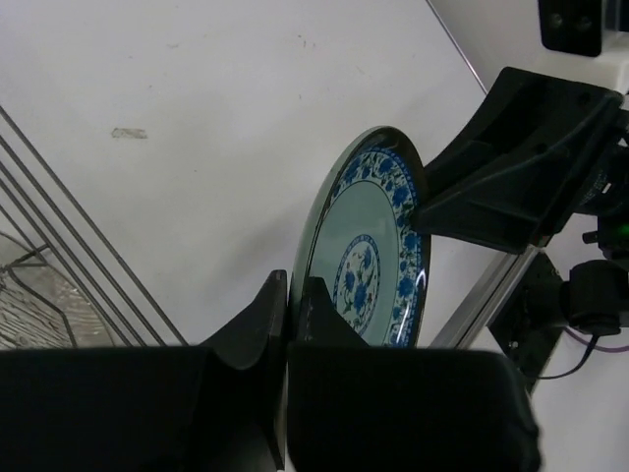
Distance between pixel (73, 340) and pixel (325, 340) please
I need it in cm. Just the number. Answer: 29.7
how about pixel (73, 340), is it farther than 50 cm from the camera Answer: No.
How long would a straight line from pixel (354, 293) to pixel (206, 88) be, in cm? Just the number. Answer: 32.2
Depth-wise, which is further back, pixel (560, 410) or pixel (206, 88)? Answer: pixel (560, 410)
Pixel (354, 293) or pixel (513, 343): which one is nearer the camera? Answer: pixel (354, 293)
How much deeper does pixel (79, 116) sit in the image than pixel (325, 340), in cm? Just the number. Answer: 26.2
